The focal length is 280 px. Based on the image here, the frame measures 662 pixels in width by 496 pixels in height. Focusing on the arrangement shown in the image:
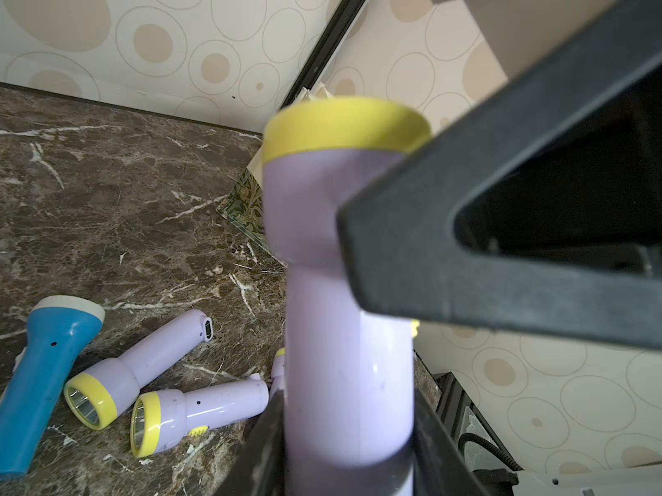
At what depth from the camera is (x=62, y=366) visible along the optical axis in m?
0.23

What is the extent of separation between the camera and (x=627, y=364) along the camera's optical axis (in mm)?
454

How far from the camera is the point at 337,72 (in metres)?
0.66

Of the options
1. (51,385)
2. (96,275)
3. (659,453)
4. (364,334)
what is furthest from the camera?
(659,453)

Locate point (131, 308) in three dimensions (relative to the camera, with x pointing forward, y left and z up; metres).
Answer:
(0.313, 0.216, -0.062)

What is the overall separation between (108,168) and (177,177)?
0.288 ft

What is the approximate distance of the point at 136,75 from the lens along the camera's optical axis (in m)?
0.49

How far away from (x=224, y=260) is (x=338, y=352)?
0.40 meters

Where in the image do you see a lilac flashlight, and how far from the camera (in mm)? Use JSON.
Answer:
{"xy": [345, 365], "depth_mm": 61}

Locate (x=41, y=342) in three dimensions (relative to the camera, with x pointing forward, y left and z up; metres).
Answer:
(0.226, 0.223, -0.068)

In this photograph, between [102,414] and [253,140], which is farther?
[253,140]

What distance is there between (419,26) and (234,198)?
483 millimetres

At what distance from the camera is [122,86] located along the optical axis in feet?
1.61

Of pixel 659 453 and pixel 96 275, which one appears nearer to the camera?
pixel 96 275

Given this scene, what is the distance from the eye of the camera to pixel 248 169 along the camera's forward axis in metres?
0.44

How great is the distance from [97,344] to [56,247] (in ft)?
0.36

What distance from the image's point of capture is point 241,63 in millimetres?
585

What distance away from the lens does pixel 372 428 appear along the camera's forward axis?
60 mm
